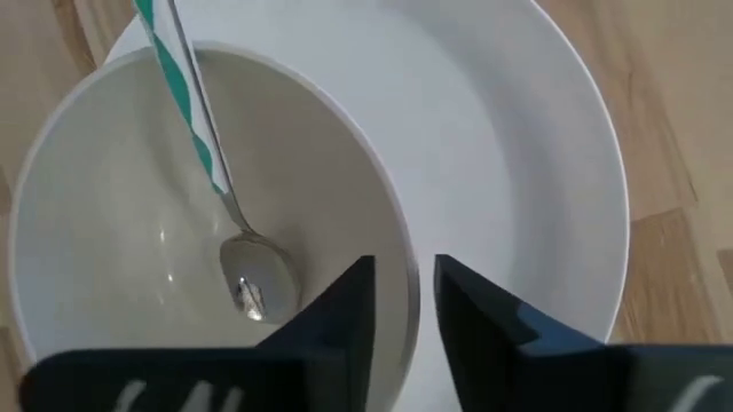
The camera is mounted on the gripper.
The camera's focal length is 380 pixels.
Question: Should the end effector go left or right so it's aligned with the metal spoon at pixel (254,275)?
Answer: Left.

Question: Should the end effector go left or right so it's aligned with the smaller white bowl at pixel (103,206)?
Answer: Left.

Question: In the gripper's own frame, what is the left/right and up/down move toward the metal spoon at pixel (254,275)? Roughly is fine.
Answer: Left by 6 cm; down by 3 cm.

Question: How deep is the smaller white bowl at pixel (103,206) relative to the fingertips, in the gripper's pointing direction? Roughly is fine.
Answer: 5 cm.

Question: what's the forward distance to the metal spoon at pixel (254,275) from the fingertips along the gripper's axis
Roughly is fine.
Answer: 5 cm.

